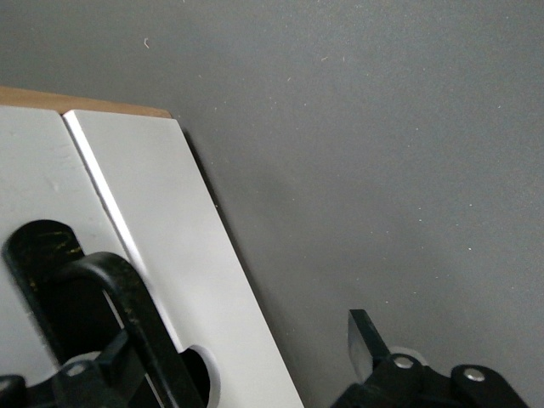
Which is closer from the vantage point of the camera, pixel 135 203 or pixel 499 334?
pixel 135 203

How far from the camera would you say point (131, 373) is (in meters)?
0.12

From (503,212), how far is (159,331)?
0.23 metres

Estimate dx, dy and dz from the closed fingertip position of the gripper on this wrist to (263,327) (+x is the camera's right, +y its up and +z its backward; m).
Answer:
(0.001, -0.032, -0.095)

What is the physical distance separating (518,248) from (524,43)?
0.13 m

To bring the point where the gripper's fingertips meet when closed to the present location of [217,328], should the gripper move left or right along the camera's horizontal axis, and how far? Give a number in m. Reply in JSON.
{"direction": "left", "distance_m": 0.025}

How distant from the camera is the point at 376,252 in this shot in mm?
253

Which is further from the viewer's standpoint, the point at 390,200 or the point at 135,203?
the point at 390,200

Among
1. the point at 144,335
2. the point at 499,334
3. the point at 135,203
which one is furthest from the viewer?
the point at 499,334

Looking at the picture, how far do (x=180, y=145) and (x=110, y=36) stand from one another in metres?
0.12

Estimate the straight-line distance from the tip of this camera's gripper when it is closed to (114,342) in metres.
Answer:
0.07

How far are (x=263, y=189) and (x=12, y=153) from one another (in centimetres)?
16.5

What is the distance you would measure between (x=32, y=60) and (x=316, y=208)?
0.961 feet

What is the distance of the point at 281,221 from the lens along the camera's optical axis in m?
0.27

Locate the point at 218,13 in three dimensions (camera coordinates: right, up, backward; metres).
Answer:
(-0.043, 0.148, -0.249)

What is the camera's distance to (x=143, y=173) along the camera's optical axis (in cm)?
19.9

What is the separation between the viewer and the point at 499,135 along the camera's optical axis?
216 millimetres

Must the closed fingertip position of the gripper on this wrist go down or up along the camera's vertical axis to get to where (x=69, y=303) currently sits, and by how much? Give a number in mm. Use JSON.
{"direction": "up", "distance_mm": 24}

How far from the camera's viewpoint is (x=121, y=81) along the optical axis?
0.923ft

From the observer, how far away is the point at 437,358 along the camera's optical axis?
0.26m

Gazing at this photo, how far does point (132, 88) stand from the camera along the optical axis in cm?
28.0

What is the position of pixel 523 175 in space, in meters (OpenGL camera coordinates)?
(0.165, 0.021, -0.217)

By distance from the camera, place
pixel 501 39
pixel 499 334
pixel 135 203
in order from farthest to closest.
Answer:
pixel 499 334
pixel 501 39
pixel 135 203

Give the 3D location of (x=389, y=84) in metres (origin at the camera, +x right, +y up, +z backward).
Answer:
(0.080, 0.085, -0.227)

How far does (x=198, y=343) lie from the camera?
0.599 feet

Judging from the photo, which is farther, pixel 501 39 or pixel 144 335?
pixel 501 39

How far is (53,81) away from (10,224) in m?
0.23
